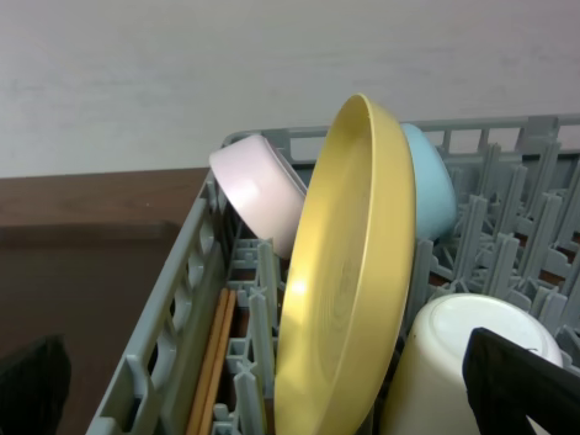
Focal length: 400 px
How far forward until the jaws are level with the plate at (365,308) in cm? 3.4
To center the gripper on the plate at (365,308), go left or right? right
